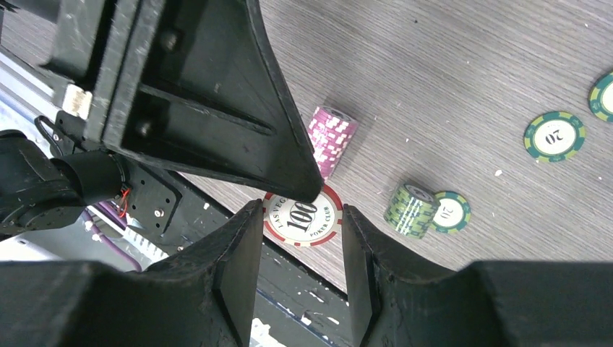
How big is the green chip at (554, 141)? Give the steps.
Actual size: about 4.0 cm
Edges: (554, 111), (554, 161)
Size in pixels = 161 - 111 = 50 px
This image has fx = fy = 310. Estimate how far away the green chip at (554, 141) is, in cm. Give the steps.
Distance = focal length * actual size / size in pixels = 310 * 4.0 / 50 = 24.8 cm
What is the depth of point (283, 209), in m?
0.15
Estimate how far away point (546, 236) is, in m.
0.27
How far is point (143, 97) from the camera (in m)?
0.10
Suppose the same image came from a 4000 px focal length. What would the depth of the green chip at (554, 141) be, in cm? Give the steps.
Distance = focal length * actual size / size in pixels = 4000 * 4.0 / 50 = 320.0 cm
